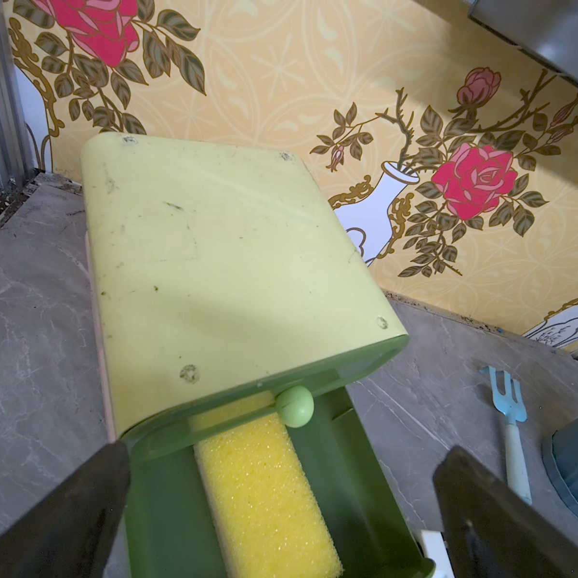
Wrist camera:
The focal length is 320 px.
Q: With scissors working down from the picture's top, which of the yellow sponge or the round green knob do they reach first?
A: The round green knob.
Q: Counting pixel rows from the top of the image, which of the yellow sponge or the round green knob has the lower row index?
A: The round green knob.
